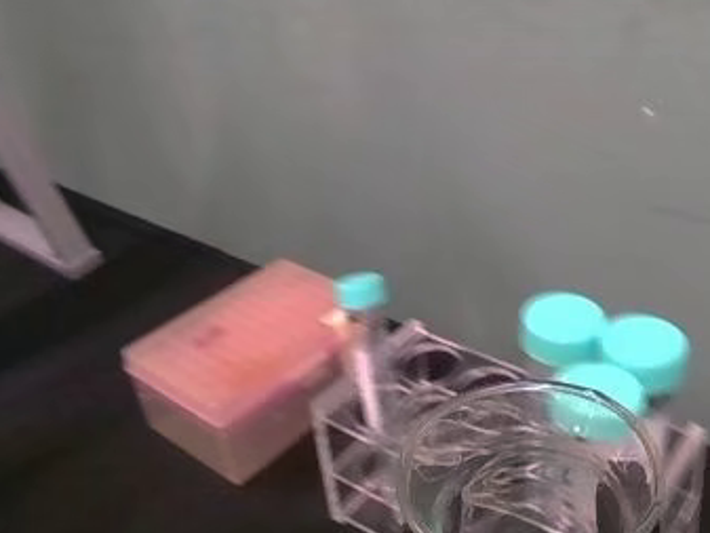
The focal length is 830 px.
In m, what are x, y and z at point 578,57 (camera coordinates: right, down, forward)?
(0.187, -0.176, 0.671)

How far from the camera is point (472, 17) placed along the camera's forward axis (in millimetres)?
724

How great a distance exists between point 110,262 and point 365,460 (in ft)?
1.118

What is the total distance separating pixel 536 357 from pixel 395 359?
0.083 metres

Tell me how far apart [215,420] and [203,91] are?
27.83 inches

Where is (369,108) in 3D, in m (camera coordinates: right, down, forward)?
(0.016, -0.167, 0.869)

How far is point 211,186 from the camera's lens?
115.2cm

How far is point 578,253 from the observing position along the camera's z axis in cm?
77.3

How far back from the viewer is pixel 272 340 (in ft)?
1.523

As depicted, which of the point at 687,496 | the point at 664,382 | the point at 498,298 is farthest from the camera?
the point at 498,298

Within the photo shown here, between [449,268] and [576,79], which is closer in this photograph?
[576,79]

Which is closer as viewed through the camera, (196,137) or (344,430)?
(344,430)

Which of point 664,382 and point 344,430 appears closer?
point 664,382

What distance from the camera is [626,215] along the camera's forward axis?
71.3 cm

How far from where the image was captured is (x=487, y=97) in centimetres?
75.7

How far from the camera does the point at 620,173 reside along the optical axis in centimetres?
69.6

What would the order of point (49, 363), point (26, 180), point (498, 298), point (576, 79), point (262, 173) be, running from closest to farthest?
point (49, 363), point (26, 180), point (576, 79), point (498, 298), point (262, 173)

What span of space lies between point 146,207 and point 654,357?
109.3 cm

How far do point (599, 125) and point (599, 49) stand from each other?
6.8 centimetres

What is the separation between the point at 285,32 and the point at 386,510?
2.020ft

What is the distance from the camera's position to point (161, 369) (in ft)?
1.491

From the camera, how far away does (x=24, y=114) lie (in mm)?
1438

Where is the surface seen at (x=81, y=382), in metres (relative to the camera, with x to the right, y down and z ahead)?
(-0.166, 0.070, 0.540)
